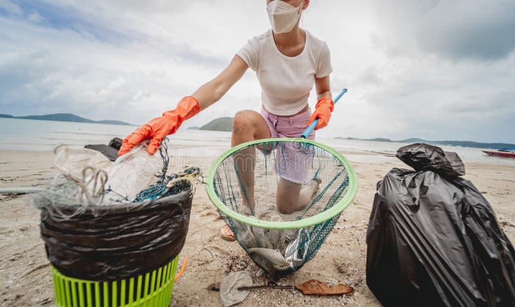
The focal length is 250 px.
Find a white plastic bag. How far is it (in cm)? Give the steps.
Location: (132, 174)
Opposite edges: (103, 200), (158, 151)
Size in pixels = √((158 − 103)² + (200 − 151)²) = 74 px
Physical size ≈ 16.9 cm
Depth = focal length × physical size / size in pixels = 250 × 16.9 / 74 = 57.1 cm
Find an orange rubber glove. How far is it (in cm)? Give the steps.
Location: (161, 126)
Opposite edges: (118, 155), (197, 102)
Size in pixels = √((197 − 118)² + (155 − 102)²) = 95 px
Physical size ≈ 25.4 cm
Depth = focal length × physical size / size in pixels = 250 × 25.4 / 95 = 66.8 cm
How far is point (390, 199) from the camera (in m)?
0.654
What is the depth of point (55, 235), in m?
0.459
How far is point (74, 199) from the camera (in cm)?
45.2
